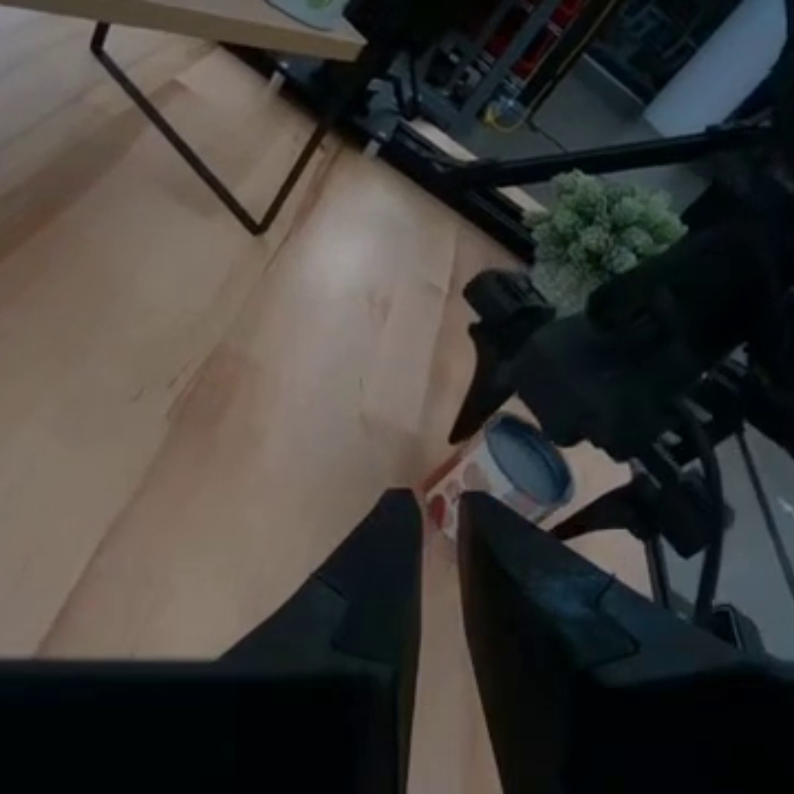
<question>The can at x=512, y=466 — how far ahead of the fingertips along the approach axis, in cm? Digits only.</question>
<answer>26.3</answer>
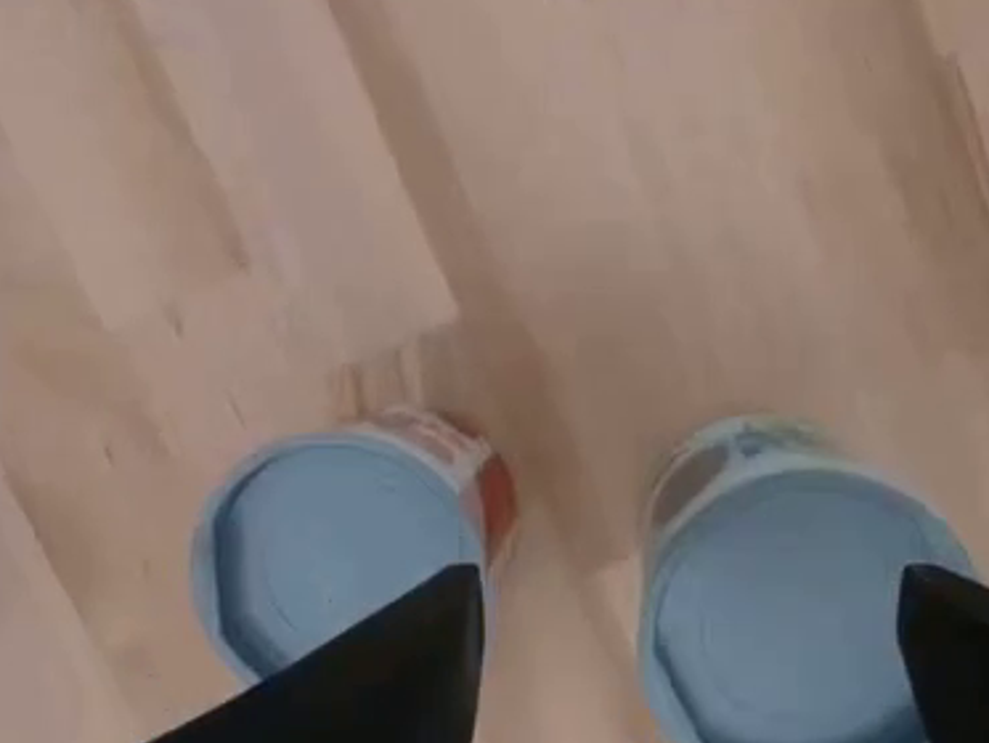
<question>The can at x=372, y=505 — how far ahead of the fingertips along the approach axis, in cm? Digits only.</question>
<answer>7.4</answer>
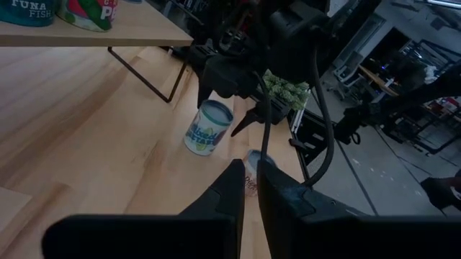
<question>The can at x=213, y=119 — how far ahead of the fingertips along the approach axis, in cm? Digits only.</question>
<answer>27.4</answer>
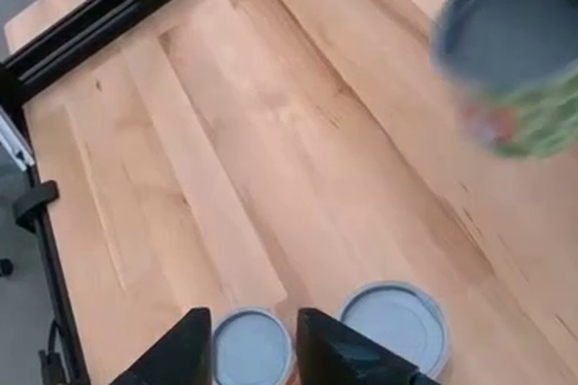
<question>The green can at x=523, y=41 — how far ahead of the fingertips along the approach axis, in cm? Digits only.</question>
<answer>11.9</answer>
